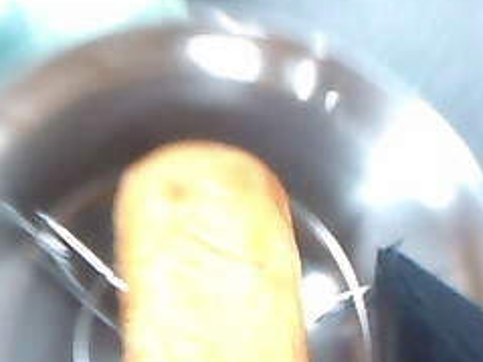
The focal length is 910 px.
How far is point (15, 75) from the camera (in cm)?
22.6
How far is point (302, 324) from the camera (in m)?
0.230
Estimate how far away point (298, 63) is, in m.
0.242
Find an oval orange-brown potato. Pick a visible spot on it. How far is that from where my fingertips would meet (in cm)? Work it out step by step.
Where the fingertips would meet: at (168, 282), depth ≈ 12.3 cm
Oval orange-brown potato: at (207, 328), depth ≈ 22.3 cm
Ahead = object depth - fingertip depth = 22.3 - 12.3 = 10.0 cm
Right of the fingertips ≈ 1.0 cm
Down from the fingertips ≈ 3.5 cm
Straight-line distance = √(ahead² + right² + down²) = √(10.0² + 1.0² + 3.5²) = 10.6 cm
